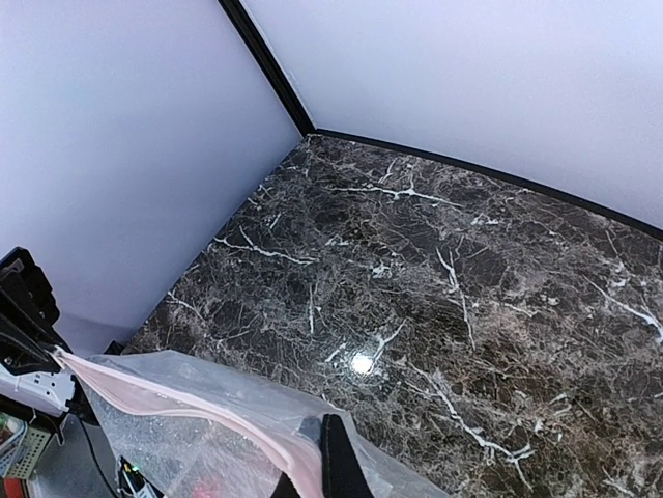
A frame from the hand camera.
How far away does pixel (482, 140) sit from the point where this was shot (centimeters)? 54.0 cm
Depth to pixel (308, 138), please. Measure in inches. 33.1 in
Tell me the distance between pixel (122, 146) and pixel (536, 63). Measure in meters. 0.714 m
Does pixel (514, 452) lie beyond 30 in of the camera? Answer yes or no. No
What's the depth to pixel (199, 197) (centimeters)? 76.4 cm
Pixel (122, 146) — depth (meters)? 0.603 m
